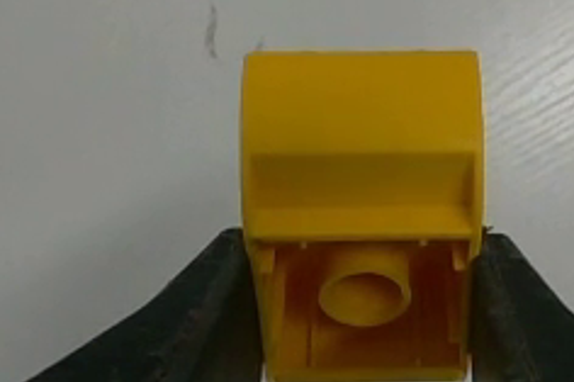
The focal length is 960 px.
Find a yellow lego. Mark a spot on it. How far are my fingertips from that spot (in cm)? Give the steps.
Where the fingertips would meet: pixel (369, 253), depth ≈ 14.9 cm
Yellow lego: pixel (363, 144), depth ≈ 12.2 cm
Ahead = object depth - fingertip depth = 12.2 - 14.9 = -2.7 cm
Right of the fingertips ≈ 0.0 cm
Down from the fingertips ≈ -1.7 cm
Straight-line distance = sqrt(ahead^2 + right^2 + down^2) = sqrt((-2.7)^2 + 0.0^2 + (-1.7)^2) = 3.2 cm
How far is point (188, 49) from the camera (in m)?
0.321
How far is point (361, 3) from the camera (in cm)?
32.3
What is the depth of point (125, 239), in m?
0.318
